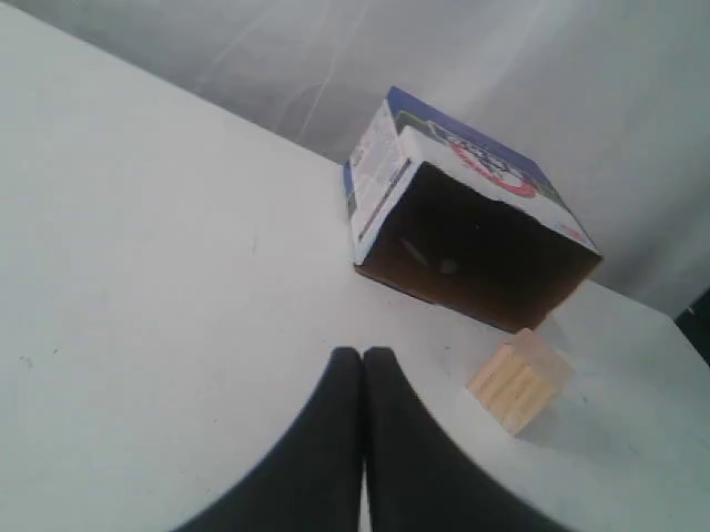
(1) how long the cube is?
[a] 3.3 in [b] 2.0 in
Solution: [a] 3.3 in
